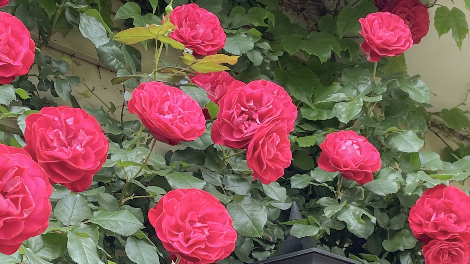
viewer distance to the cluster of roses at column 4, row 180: 98.5 cm
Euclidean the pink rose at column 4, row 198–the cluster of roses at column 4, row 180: 2.2 cm
